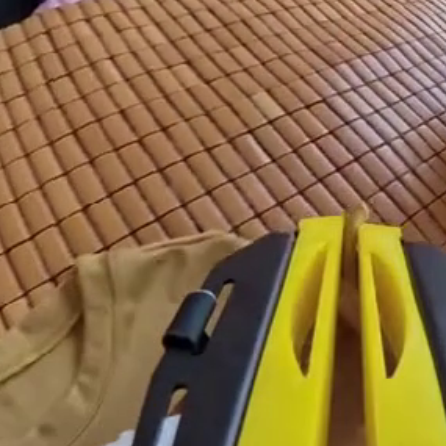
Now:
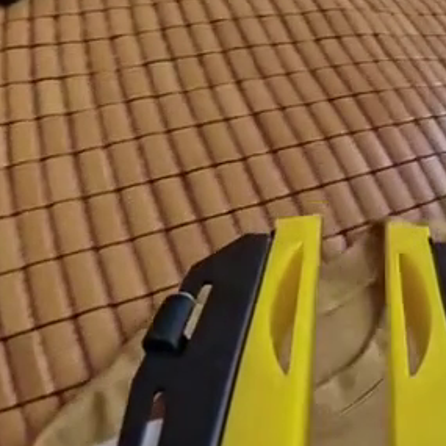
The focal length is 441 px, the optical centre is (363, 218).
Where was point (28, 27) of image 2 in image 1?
out of view
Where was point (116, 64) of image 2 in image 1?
out of view
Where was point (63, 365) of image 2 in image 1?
out of view
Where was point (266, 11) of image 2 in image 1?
[4, 69]
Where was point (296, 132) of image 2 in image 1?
[14, 187]
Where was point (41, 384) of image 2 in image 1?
out of view
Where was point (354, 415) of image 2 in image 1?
out of view
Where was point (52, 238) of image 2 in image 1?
out of view
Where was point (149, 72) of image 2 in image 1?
out of view
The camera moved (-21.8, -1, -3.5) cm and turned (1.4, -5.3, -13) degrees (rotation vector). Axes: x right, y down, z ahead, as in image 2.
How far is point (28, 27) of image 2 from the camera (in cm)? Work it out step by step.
Same point in image 1: out of view, so can't triangulate
Depth ~ 34.3 cm
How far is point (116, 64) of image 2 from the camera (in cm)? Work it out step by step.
Same point in image 1: out of view, so can't triangulate
Depth ~ 36.3 cm
